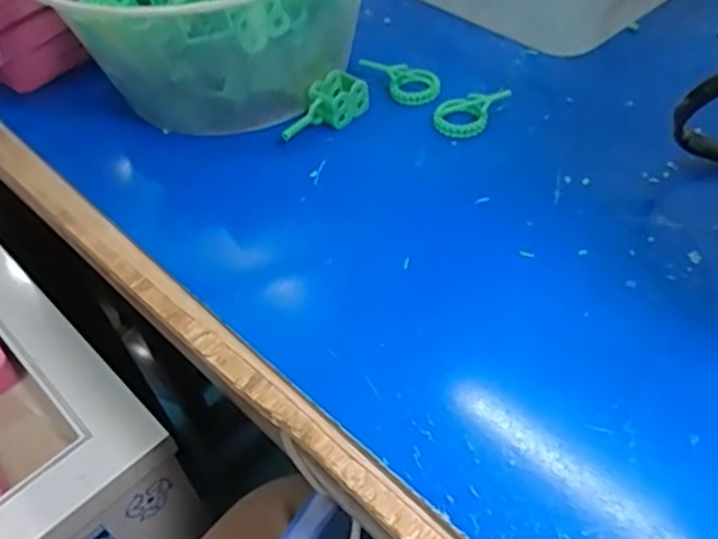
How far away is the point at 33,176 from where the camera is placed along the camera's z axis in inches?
12.38

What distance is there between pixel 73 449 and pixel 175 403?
65.9 centimetres

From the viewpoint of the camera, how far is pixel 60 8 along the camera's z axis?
0.27 meters

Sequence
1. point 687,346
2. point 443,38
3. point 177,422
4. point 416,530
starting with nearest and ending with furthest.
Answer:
1. point 416,530
2. point 687,346
3. point 443,38
4. point 177,422

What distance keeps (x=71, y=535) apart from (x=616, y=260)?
0.32 metres

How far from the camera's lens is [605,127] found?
30.5 cm

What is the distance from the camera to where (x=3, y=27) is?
0.33 metres

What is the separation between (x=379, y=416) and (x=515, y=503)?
48 mm

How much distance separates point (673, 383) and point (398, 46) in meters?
0.23

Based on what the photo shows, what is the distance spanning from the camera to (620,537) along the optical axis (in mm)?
188

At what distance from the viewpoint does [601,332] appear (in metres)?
0.23

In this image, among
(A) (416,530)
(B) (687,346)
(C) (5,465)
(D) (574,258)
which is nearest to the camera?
(A) (416,530)

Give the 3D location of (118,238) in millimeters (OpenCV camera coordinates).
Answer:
(-100, -13, 282)

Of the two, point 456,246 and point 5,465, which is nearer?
point 456,246

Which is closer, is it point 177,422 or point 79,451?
point 79,451

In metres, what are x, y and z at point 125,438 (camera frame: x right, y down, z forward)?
(-0.132, 0.096, 0.386)

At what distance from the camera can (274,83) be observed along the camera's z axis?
303 mm

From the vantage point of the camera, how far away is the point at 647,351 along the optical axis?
22.7 cm

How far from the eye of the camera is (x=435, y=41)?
366 millimetres

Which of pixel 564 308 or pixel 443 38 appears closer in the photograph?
pixel 564 308

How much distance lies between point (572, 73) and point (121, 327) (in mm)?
856

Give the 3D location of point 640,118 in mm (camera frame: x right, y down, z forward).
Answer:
(126, -68, 307)

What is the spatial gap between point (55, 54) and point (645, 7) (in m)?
0.31
